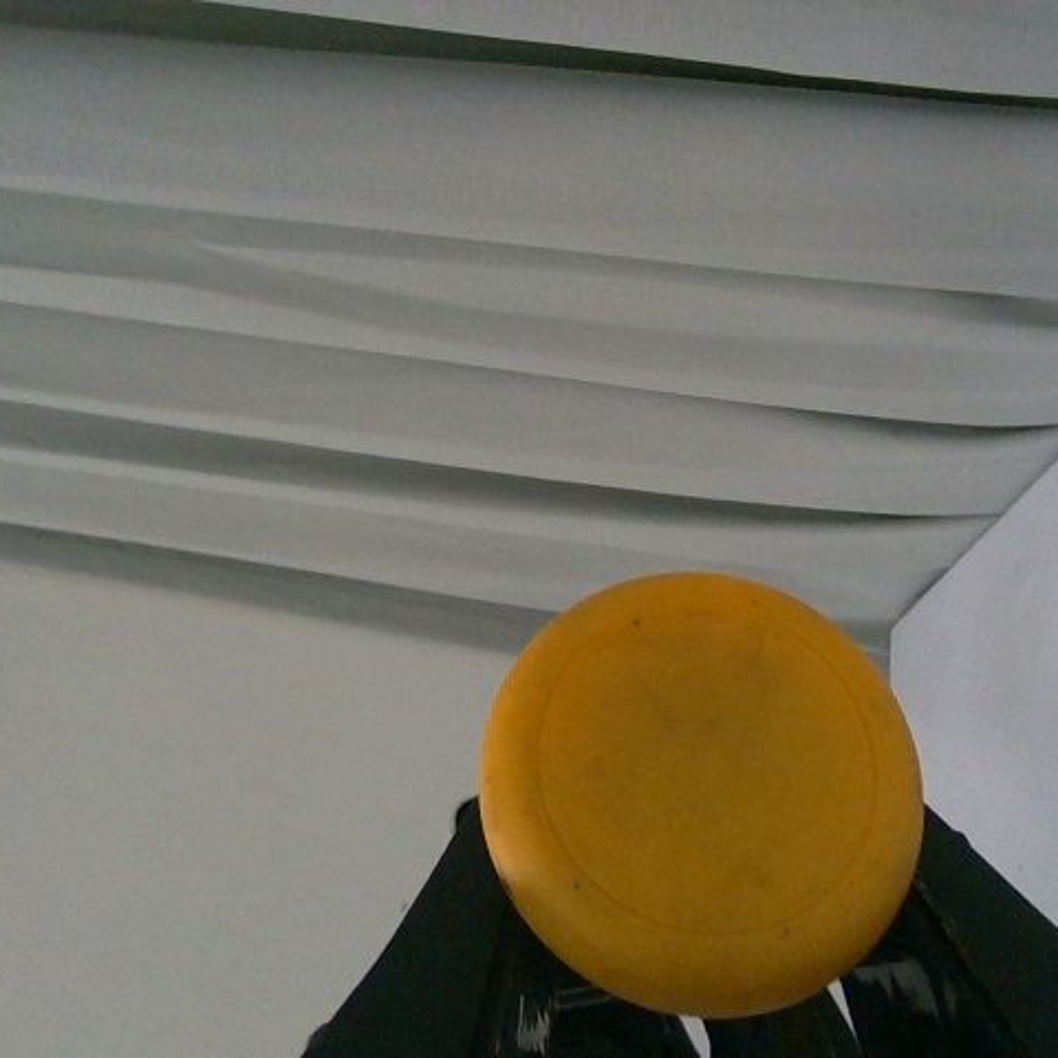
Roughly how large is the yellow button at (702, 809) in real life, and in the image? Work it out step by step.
Physical span ≈ 3.4 cm
Endpoints: (702, 574), (702, 1015)
Span in pixels = 1015 - 574 = 441 px
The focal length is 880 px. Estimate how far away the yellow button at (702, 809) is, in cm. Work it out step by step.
Depth = focal length · physical span / span in pixels = 880 · 3.4 / 441 = 6.8 cm
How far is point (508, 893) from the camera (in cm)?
6.7
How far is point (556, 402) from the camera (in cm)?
52.8
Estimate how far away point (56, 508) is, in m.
0.758
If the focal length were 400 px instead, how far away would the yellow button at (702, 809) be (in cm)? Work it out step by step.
Depth = focal length · physical span / span in pixels = 400 · 3.4 / 441 = 3.1 cm
